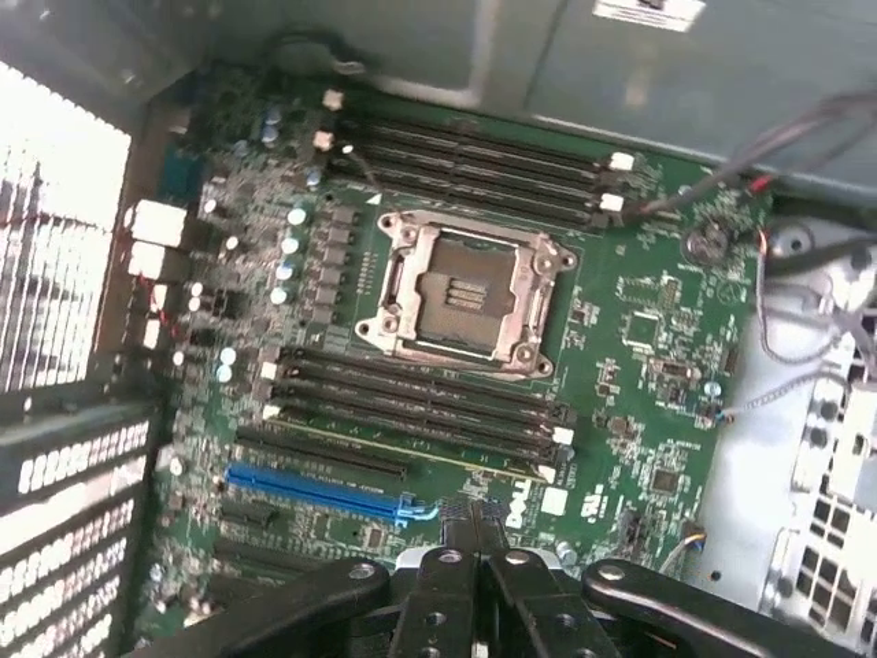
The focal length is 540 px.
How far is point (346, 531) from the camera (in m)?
0.284
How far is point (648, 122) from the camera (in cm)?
24.8
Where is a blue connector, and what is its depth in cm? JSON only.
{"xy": [266, 480], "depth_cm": 27.4}
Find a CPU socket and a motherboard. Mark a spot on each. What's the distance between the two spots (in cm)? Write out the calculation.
CPU socket: at (467, 281), depth ≈ 27.6 cm
Motherboard: at (433, 314), depth ≈ 27.6 cm
Offset across the image ≈ 2.4 cm
Depth offset = 27.6 − 27.6 = 0.0 cm
Total distance = √(offset across the image² + depth offset²) = √(2.4² + 0.0²) = 2.4 cm
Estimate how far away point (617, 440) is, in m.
0.279
